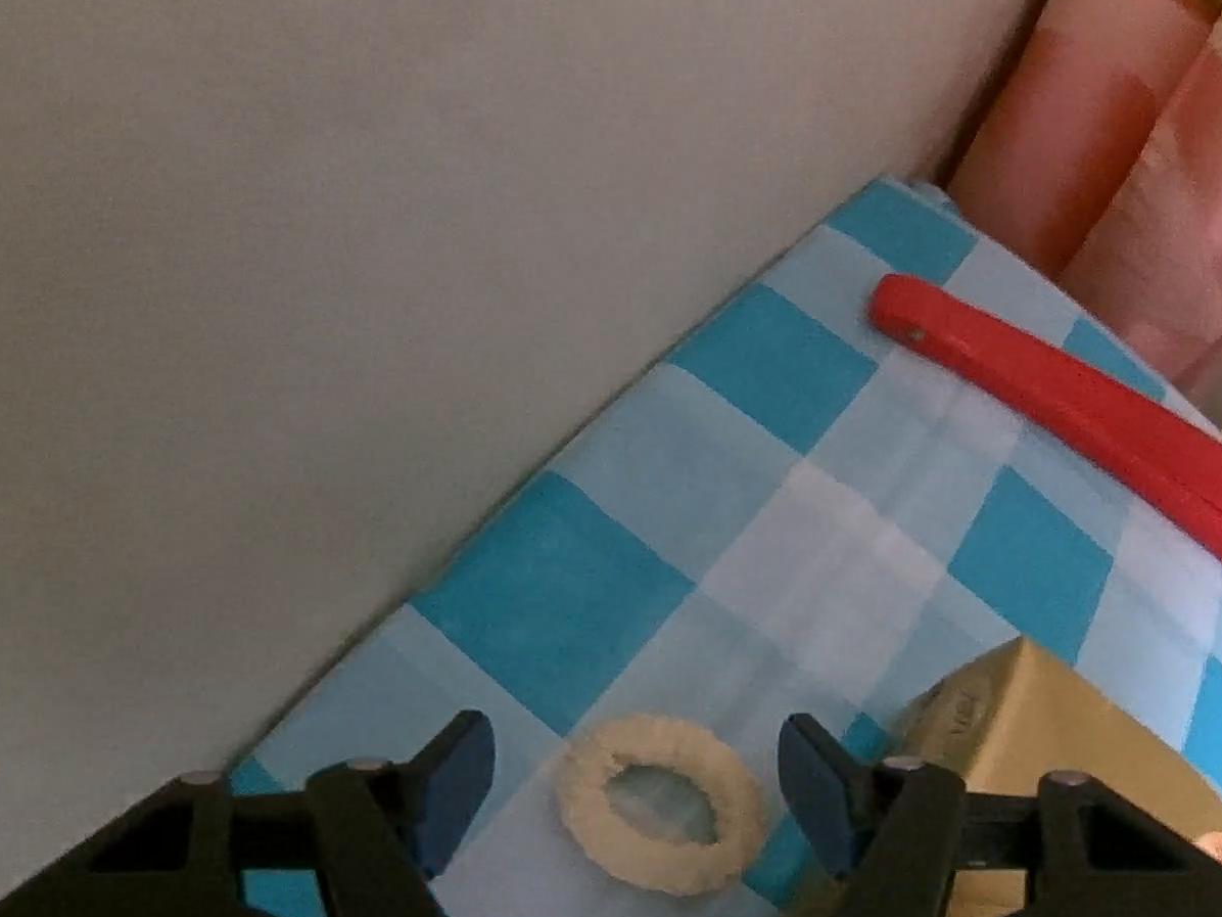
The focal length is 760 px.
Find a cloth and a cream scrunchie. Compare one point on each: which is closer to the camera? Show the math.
Cloth: at (799, 518), depth ≈ 22.1 cm
Cream scrunchie: at (686, 748), depth ≈ 16.9 cm
Depths: 16.9 < 22.1
Answer: cream scrunchie
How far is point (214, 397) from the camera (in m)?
0.091
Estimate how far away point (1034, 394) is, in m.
0.255
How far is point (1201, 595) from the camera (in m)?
0.241
